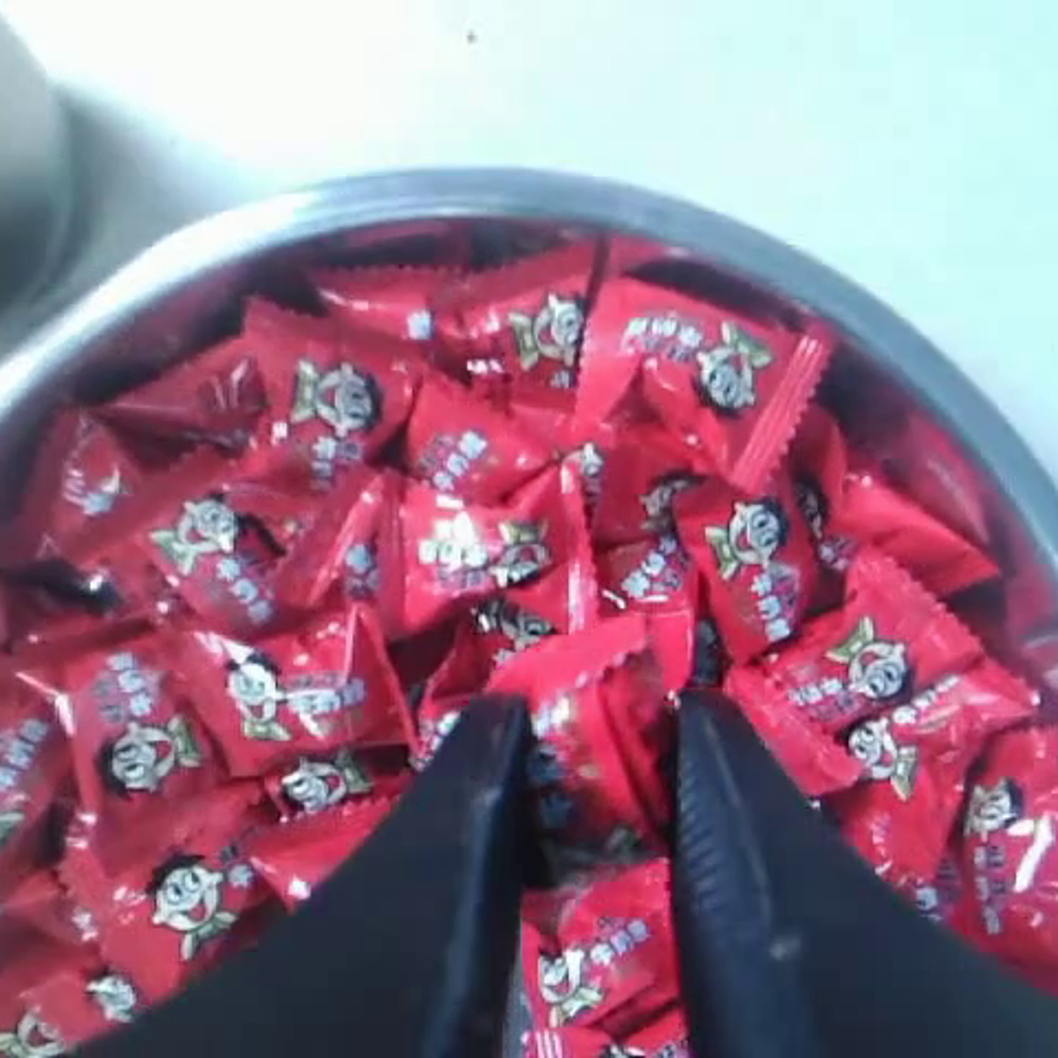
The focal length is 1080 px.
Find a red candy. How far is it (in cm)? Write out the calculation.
Pixel: (314, 688)
Endpoints: (196, 709), (393, 670)
Span in pixels = √((393 − 196)² + (709 − 670)²) = 201 px
Actual span ≈ 3.8 cm
Distance from the camera = focal length × actual span / span in pixels = 1080 × 3.8 / 201 = 20.4 cm
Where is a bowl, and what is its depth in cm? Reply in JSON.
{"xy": [173, 298], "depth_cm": 19.0}
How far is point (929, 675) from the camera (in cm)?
20.0
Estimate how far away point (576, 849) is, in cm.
8.4
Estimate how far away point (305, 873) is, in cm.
19.8
